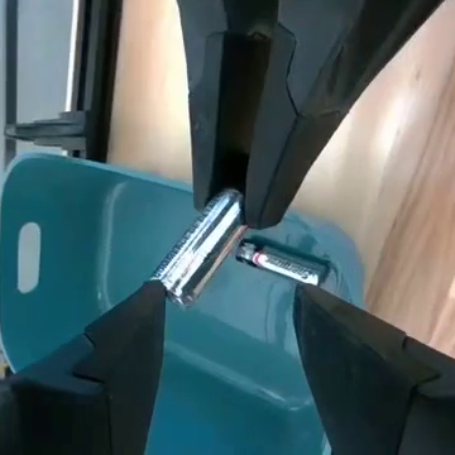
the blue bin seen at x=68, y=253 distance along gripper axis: 16 centimetres
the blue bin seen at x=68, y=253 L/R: left
